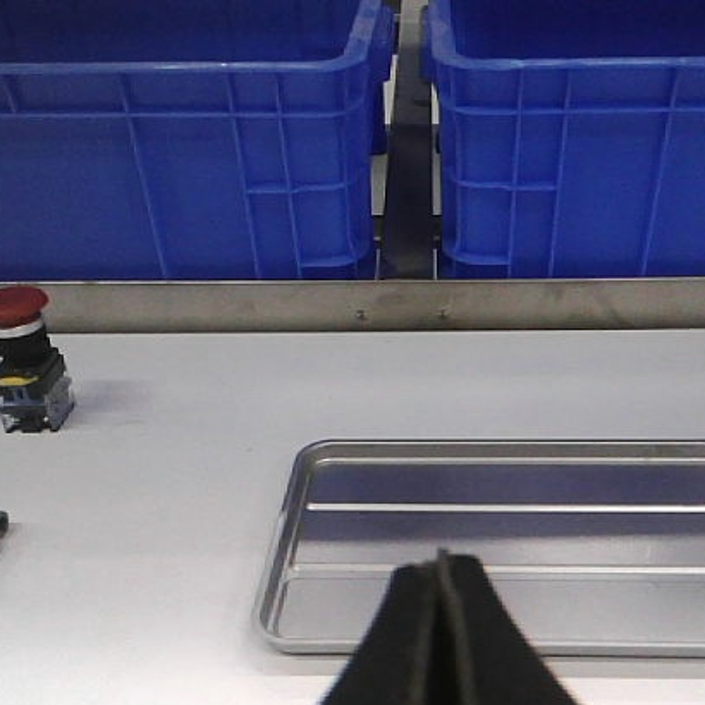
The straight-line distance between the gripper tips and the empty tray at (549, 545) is 11.2 in.
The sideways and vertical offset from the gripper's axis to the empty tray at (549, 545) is 2.1 in to the right and 5.2 in down.
